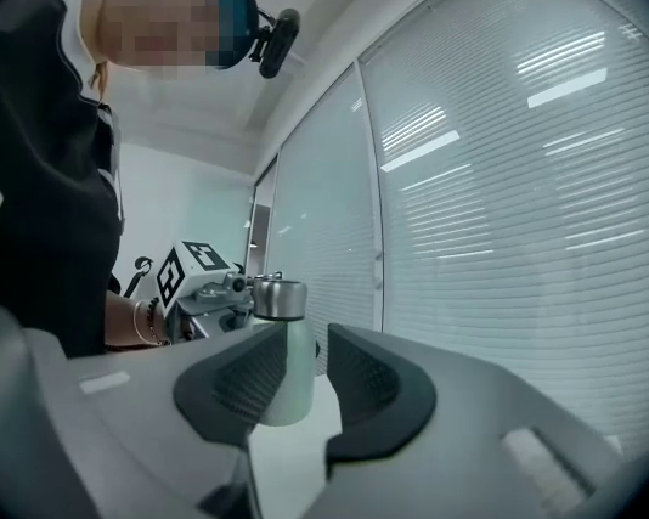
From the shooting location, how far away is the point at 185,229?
185.6cm

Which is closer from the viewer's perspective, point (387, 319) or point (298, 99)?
point (387, 319)

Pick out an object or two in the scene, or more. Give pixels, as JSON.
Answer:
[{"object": "bottle", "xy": [292, 370]}]

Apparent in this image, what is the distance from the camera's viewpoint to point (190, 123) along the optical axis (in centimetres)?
183.8

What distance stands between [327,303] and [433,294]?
45.3cm

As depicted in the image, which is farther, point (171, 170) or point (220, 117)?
point (220, 117)

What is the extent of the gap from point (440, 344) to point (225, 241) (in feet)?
7.764

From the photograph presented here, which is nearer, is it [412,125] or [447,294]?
[447,294]

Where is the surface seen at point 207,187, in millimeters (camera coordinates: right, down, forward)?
(-1551, -927, 2021)

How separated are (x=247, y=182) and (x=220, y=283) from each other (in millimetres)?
2619

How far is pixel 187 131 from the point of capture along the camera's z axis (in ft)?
6.015

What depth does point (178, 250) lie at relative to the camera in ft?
0.541

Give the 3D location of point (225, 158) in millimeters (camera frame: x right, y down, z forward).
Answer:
(-1430, -1449, 2184)

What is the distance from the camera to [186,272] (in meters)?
0.153

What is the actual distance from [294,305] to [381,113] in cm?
87.8

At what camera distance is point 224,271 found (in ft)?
0.660

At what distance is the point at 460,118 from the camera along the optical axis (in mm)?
403

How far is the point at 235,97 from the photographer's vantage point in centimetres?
180.4
